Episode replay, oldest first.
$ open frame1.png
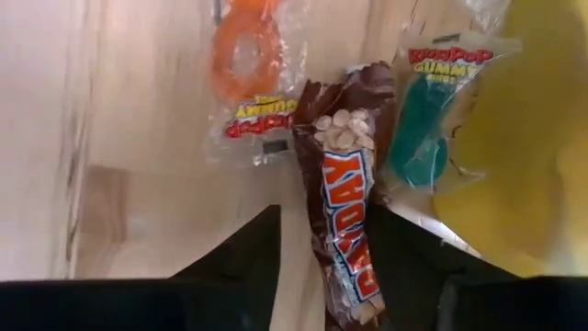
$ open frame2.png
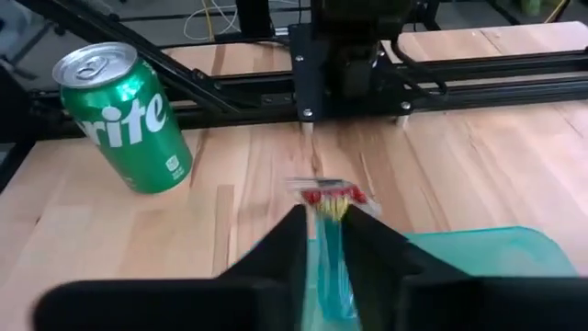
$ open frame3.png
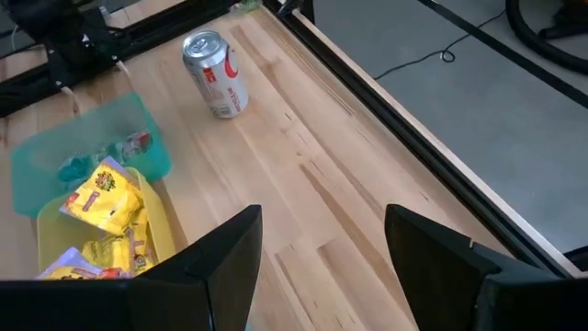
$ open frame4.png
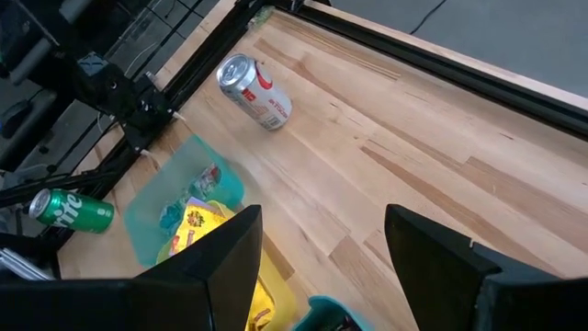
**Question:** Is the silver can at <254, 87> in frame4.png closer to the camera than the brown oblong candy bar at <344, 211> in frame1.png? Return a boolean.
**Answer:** False

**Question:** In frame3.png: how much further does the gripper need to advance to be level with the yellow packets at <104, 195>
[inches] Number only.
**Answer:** 9

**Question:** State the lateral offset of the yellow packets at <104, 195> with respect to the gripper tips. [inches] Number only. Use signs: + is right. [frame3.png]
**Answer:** -10

